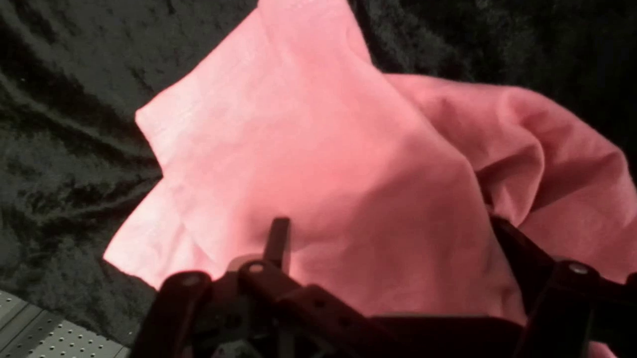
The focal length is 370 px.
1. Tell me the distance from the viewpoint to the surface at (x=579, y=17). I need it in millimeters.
152 mm
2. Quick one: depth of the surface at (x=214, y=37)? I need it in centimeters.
16.8 cm
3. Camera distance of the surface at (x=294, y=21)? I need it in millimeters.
148 mm
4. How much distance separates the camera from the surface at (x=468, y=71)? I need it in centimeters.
16.3 cm
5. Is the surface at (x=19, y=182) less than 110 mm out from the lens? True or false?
false
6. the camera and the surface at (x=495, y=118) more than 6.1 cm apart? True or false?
true
